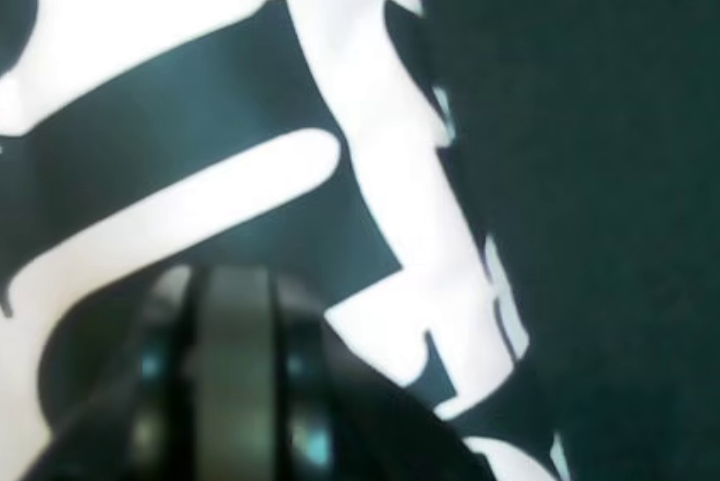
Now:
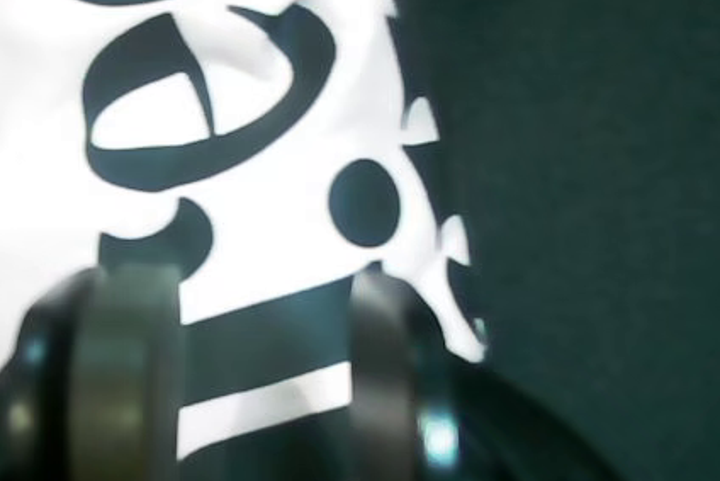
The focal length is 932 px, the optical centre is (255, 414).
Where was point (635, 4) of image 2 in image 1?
out of view
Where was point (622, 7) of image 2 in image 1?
out of view
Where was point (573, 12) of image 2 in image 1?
out of view
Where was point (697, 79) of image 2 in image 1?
out of view
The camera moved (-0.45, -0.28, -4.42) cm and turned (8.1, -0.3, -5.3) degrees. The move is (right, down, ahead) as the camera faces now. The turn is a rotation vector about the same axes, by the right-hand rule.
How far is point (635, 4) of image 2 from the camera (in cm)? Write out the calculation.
Match in image 1: out of view, so can't triangulate
Depth ≈ 18.6 cm
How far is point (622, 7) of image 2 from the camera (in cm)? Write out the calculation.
Match in image 1: out of view, so can't triangulate
Depth ≈ 18.7 cm
